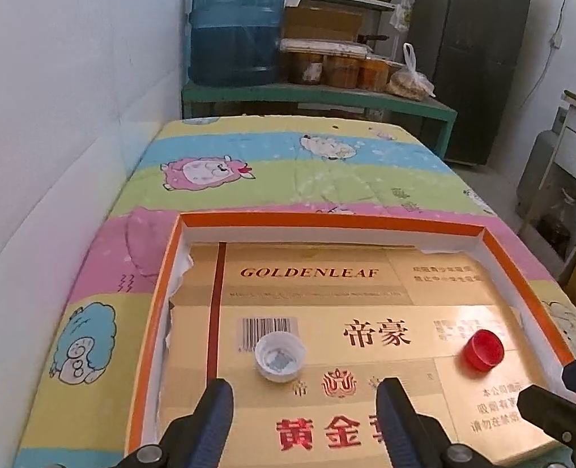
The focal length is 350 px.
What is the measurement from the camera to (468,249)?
327 mm

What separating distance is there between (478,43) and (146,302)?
7.116 feet

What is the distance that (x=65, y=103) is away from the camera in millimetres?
258

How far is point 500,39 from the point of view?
1570mm

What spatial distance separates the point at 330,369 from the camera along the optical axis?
0.673 ft

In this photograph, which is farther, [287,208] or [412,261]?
[287,208]

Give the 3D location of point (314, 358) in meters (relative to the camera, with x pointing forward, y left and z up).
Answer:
(0.210, -0.016, -0.078)

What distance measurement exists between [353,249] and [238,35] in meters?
0.807

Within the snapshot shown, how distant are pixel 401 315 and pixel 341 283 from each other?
0.055 metres

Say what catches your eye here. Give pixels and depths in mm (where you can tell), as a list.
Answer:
- dark fridge (472, 48): 1617 mm
- cartoon-print cloth (266, 166): 466 mm
- white bottle cap (280, 356): 203 mm
- red bottle cap (482, 349): 215 mm
- orange-rimmed box lid (498, 255): 296 mm
- blue water jug (234, 22)

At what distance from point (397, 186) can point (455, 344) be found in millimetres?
268

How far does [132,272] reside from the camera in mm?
275

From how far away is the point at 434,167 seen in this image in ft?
1.754

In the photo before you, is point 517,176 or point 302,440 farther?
point 517,176

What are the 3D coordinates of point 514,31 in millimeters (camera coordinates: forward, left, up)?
(1524, -1314, 1322)

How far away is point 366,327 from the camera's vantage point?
0.767ft

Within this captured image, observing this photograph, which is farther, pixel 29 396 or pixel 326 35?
pixel 326 35

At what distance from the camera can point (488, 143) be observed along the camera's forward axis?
6.579 ft
